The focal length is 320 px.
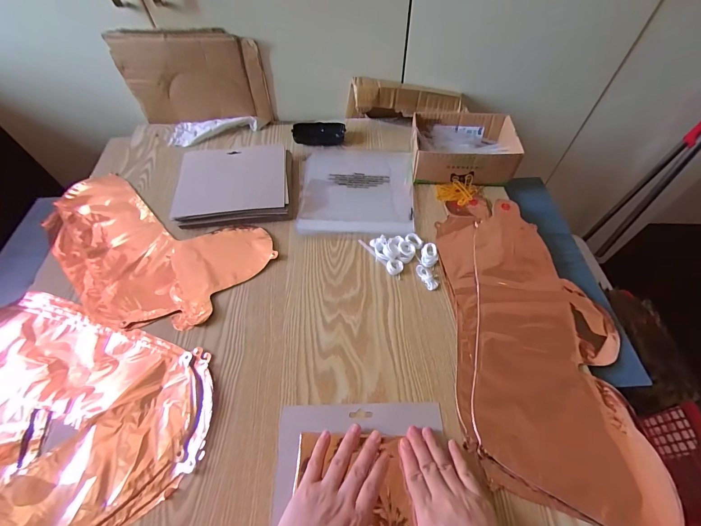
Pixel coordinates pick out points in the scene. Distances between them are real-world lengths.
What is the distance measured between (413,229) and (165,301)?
0.41 metres

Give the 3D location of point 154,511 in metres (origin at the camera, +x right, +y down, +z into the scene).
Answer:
(-0.213, 0.269, 0.349)

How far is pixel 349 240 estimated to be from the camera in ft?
1.81

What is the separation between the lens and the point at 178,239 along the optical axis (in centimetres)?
56.4

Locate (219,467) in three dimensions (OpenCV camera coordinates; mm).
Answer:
(-151, 235, 372)

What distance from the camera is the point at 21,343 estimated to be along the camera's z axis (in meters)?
0.45

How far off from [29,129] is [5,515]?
103.5 cm

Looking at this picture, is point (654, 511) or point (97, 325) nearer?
point (654, 511)

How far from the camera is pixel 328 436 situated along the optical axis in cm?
37.5

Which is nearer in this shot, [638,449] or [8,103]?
[638,449]

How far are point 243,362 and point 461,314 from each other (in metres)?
0.31

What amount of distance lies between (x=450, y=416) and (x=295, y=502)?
0.20m

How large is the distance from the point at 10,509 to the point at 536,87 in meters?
1.16

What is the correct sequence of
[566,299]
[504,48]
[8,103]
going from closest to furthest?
[566,299], [504,48], [8,103]

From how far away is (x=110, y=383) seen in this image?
42.1 cm

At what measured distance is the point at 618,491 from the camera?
0.35 m

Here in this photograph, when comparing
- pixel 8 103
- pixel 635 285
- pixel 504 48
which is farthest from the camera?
pixel 635 285

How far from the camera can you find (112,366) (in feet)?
1.43

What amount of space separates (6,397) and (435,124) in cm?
79.2

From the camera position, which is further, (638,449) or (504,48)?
(504,48)

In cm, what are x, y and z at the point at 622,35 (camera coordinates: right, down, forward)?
(54.9, -45.9, 65.3)

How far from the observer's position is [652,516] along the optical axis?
33.8 cm

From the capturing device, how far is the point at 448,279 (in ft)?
1.63
